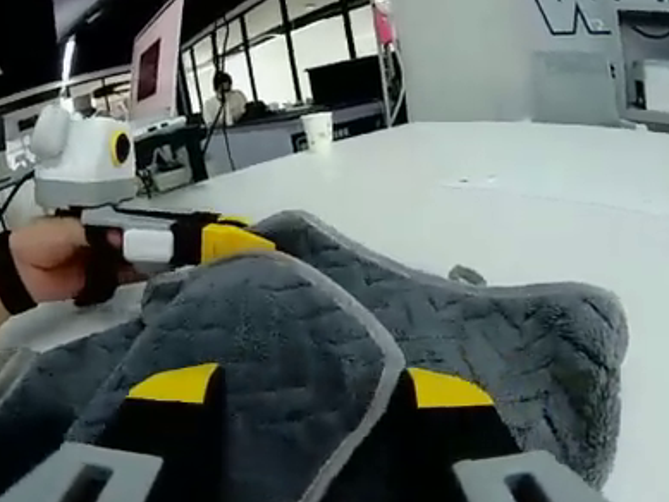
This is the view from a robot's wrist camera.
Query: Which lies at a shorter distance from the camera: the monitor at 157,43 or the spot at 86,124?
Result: the spot at 86,124
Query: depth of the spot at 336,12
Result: 3.44 meters
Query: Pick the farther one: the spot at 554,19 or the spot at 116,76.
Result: the spot at 116,76
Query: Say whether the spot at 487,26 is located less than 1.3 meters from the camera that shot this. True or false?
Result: false
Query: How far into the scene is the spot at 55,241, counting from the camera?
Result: 0.20 meters
